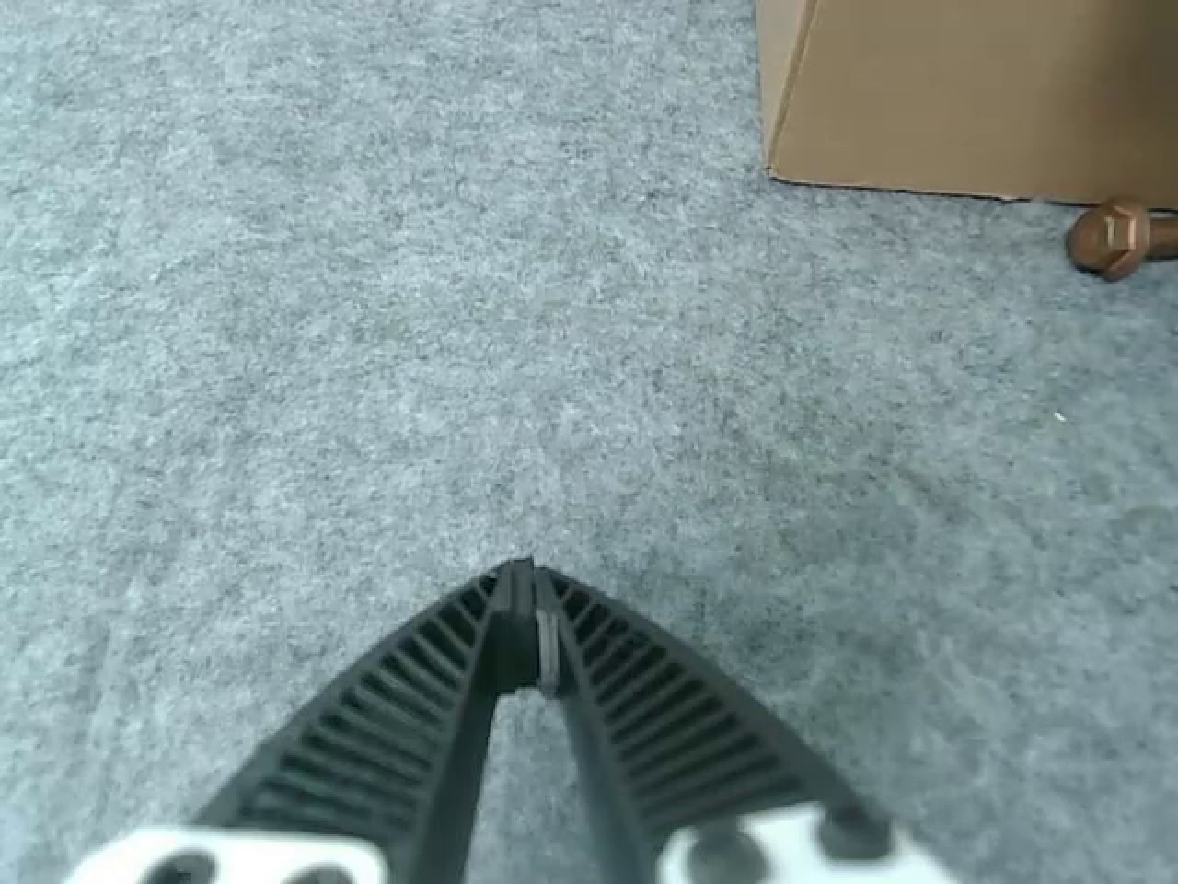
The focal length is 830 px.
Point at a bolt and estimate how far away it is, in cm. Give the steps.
Location: (1114, 238)
Edge pixels: (1121, 199), (1121, 277)
Size in the image = 277 - 199 = 78 px
Physical size ~ 1.9 cm
Distance = focal length * physical size / size in the image = 830 * 1.9 / 78 = 20.2 cm
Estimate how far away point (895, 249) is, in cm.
22.6
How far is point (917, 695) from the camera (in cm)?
16.9
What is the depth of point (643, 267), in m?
0.222
